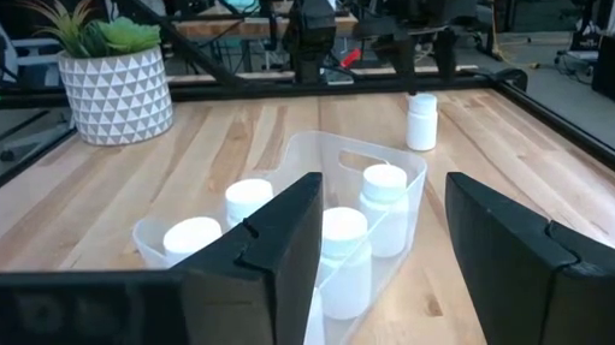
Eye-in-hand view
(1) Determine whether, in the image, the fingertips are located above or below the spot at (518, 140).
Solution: In the image, the fingertips are below the spot at (518, 140).
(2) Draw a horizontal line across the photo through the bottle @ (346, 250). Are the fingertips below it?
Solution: No.
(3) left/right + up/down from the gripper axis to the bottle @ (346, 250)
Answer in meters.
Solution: The gripper should go 0.017m to the left and 0.105m down.
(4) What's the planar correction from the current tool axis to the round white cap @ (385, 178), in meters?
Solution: It's 0.013m to the right and 0.093m down.
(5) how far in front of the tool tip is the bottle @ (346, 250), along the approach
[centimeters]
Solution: About 11.2cm along the axis.
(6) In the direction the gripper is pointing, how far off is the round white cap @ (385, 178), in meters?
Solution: 0.187m more.
